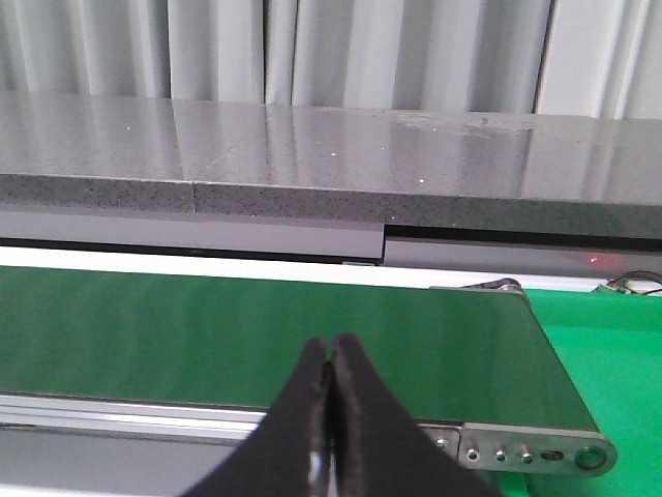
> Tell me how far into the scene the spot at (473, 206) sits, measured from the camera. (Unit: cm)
approx. 56.2 cm
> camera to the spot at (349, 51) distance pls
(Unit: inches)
approx. 45.0 in
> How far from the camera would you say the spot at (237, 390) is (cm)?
approx. 29.5 cm
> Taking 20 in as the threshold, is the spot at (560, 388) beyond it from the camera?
no
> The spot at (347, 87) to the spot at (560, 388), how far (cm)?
approx. 97.3 cm
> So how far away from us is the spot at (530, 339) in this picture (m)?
approx. 0.352 m
